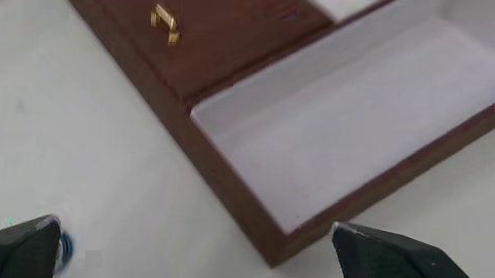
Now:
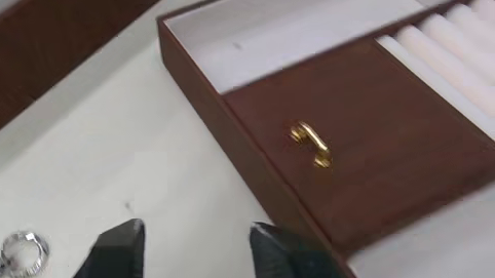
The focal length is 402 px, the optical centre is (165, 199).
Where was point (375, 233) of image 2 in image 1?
[213, 84]
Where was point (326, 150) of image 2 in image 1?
[173, 22]
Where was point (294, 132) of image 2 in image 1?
[152, 17]
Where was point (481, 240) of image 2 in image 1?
[324, 99]
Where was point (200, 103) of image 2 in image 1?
[80, 8]
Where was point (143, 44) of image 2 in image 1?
out of view
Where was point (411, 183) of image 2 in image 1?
[247, 44]
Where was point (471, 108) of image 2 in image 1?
out of view
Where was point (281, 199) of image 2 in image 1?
[141, 72]
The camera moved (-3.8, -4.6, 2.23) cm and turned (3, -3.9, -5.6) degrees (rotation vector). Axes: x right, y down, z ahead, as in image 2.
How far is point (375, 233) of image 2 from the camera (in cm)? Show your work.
Same point in image 1: (213, 84)
Lens distortion: small
Corrected for the turn = (213, 84) rotated by (-3, 3.9, 5.6) degrees = (250, 112)
Shift in x = 250 - 375 = -125 px
Pixels from centre = 250 - 165 = 85 px
Depth = (focal length · move right - pixels from centre · move ahead) / shift = (402 · (-3.8) - 85 · 2.23) / (-125) = (-1527.6 - 189.55) / (-125) = -1717.15 / (-125) = 13.7 cm
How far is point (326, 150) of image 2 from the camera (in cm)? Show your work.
Same point in image 1: (173, 22)
Lens distortion: small
Corrected for the turn = (173, 22) rotated by (-3, 3.9, 5.6) degrees = (216, 49)
Shift in x = 216 - 326 = -110 px
Pixels from centre = 216 - 165 = 51 px
Depth = (focal length · move right - pixels from centre · move ahead) / shift = (402 · (-3.8) - 51 · 2.23) / (-110) = (-1527.6 - 113.73) / (-110) = -1641.33 / (-110) = 14.9 cm
